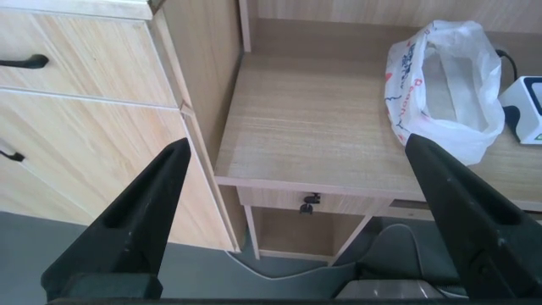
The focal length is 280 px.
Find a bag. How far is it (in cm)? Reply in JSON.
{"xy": [443, 67], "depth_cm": 61.4}
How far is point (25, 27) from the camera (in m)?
0.32
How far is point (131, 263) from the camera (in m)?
0.08
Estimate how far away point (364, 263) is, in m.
1.08
